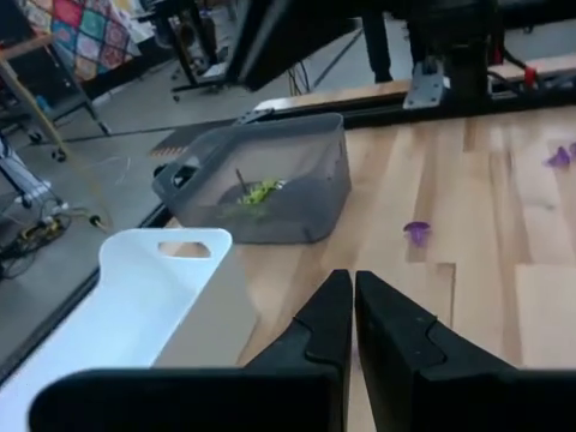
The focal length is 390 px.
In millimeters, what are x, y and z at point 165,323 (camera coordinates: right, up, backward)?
(-111, -98, -362)

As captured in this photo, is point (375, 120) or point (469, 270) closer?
point (469, 270)

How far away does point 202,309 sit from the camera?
10.24 inches

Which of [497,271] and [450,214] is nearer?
[497,271]

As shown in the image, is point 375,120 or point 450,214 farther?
point 375,120

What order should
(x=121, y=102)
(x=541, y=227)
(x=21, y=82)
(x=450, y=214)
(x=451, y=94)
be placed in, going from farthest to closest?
(x=121, y=102) > (x=21, y=82) > (x=451, y=94) > (x=450, y=214) > (x=541, y=227)

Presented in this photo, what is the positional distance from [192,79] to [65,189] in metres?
1.820

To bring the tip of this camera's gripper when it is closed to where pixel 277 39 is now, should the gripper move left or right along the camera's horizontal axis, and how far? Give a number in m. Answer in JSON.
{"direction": "left", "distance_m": 0.024}

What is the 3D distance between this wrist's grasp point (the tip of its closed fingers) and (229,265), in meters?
0.192

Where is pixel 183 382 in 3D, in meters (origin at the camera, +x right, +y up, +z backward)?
(-0.009, -0.015, -0.035)

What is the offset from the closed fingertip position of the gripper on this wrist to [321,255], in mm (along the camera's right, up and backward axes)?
(14, -18, -268)

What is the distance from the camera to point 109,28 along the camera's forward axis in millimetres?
5467

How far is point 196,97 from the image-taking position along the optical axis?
14.089 feet

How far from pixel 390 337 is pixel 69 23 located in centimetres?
625.2

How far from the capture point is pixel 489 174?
1.293 ft

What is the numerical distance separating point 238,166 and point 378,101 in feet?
0.779

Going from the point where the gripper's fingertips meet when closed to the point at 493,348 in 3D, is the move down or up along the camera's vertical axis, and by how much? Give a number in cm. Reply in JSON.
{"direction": "down", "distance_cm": 6.8}

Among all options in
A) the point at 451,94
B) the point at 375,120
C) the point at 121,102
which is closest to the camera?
the point at 451,94

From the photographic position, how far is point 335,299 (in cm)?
8.4

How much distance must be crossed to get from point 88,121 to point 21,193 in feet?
5.571

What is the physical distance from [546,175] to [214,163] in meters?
0.390

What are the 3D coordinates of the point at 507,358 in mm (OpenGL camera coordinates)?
(141, -92, -238)

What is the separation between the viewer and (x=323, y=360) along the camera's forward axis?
2.33 inches

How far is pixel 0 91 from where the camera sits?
4.397 m

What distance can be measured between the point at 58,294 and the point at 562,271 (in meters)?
2.266

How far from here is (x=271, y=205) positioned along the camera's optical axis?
0.378 metres

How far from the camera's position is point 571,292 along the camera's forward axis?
259mm
